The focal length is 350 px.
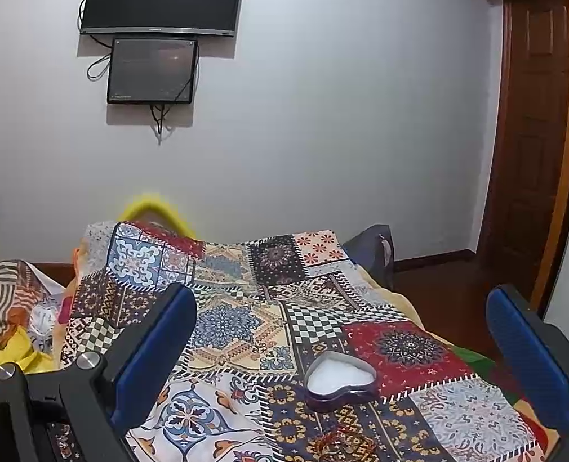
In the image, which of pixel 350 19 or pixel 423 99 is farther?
pixel 423 99

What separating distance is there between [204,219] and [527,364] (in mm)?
1638

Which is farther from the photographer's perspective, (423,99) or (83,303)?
(423,99)

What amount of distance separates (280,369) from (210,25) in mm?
1388

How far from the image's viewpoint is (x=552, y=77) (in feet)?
4.549

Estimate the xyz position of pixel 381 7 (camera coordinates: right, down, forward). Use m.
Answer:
(0.485, -1.192, 1.511)

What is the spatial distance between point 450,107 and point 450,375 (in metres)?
1.862

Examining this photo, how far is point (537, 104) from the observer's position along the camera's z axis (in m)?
1.533

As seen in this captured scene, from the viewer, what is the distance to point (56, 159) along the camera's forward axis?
134.4 cm

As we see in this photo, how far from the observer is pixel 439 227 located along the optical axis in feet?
6.901

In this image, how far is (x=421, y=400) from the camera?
38.9cm

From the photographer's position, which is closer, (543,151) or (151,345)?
(151,345)

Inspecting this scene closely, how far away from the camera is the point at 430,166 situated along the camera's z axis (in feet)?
6.306

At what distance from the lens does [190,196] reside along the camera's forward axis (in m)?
1.592

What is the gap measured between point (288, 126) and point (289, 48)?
0.383 metres

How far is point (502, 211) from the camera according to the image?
6.252 feet

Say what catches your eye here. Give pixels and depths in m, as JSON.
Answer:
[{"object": "heart-shaped box", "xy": [340, 380], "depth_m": 0.440}, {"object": "patchwork bedspread", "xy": [227, 332], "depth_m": 0.555}]

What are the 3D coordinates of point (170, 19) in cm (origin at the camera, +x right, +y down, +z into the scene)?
(-53.2, -87.9, 123.4)
